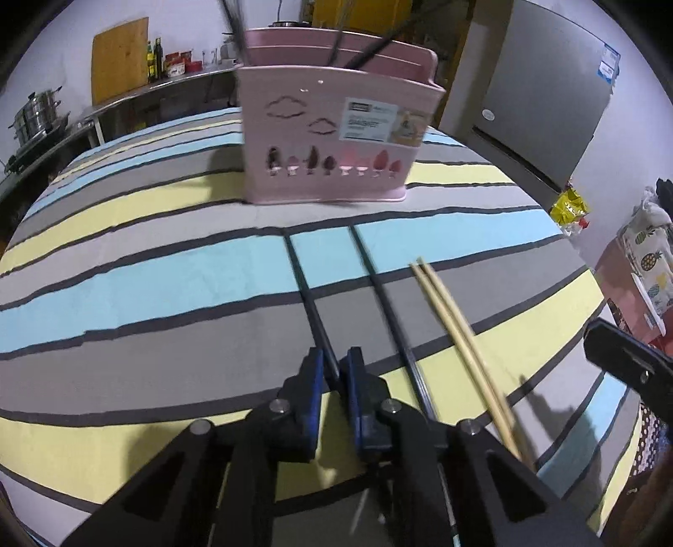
I need the depth offset of the point at <327, 293> relative to the point at <168, 424>, please.
1: 2.6 centimeters
2: 5.4 centimeters
2
I'd like the distance from the camera to the point at <346, 95>.
1: 21.9 centimeters
2: 13.3 centimeters
2
please estimate depth for the point at <256, 181>
1: 18.0 centimeters
2: 30.8 centimeters
3: 52.6 centimeters
1
Report the point-to-point distance between the point at <240, 219> and the point at <381, 231>.
1: 35.9 centimeters
2: 15.5 centimeters
3: 10.2 centimeters
4: 23.6 centimeters
3
How far is the point at <381, 231> from where the picture was taken?
1: 18.1 centimeters
2: 37.4 centimeters
1
